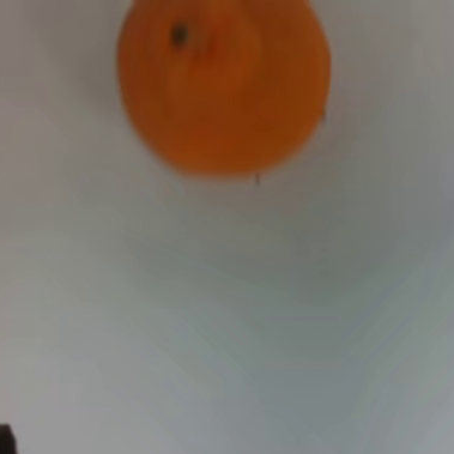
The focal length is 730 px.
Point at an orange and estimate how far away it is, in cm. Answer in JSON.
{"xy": [223, 84], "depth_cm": 25.9}
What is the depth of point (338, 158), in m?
0.328
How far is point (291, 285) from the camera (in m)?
0.330
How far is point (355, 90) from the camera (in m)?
0.327
